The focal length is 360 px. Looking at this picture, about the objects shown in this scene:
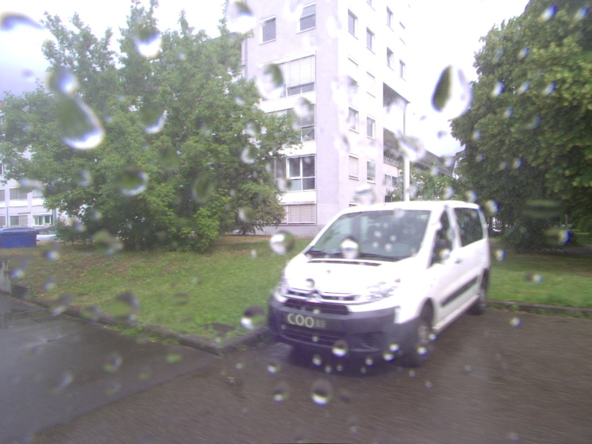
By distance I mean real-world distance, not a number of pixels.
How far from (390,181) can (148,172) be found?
1927 inches

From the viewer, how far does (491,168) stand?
55.9ft

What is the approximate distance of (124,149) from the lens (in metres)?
10.2

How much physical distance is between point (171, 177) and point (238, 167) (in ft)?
6.85

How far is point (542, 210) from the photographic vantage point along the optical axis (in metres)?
15.8

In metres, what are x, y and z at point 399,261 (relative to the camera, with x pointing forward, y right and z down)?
(4.01, 1.17, 0.43)

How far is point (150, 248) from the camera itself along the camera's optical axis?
1188 cm

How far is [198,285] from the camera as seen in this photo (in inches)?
316

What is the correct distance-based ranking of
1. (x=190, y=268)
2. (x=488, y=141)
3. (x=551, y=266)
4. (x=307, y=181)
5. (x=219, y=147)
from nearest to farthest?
(x=190, y=268)
(x=219, y=147)
(x=551, y=266)
(x=488, y=141)
(x=307, y=181)

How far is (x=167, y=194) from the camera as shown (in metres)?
9.53

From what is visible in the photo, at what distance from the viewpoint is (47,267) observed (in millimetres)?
9369

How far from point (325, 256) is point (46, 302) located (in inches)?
251

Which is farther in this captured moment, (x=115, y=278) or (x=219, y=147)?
(x=219, y=147)

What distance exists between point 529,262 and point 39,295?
15.7 m

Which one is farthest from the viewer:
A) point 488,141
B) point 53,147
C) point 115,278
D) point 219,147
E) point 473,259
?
point 488,141

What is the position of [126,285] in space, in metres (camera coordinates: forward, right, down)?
(8.28, -3.79, 1.36)

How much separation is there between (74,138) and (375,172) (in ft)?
67.0

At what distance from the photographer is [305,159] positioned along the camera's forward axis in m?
26.4

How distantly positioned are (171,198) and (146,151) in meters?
1.55

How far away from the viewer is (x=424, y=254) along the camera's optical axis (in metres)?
4.03

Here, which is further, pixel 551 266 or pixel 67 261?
pixel 551 266

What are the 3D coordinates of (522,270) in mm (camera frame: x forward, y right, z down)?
(11332, 7273, 1502)

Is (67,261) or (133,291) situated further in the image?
(67,261)
